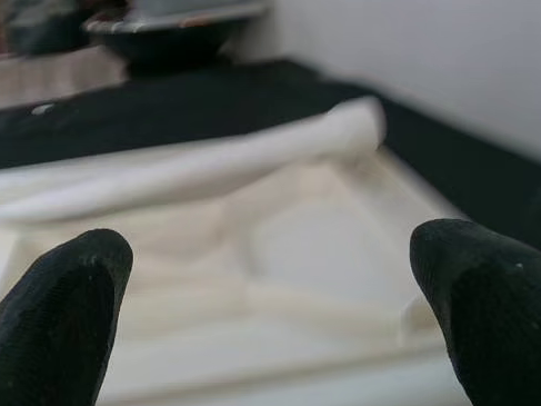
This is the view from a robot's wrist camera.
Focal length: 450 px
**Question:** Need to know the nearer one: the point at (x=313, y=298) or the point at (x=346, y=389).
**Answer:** point at (x=346, y=389)

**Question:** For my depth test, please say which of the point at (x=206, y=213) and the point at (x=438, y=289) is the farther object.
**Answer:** point at (x=206, y=213)

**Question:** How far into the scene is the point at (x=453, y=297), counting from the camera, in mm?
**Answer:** 85

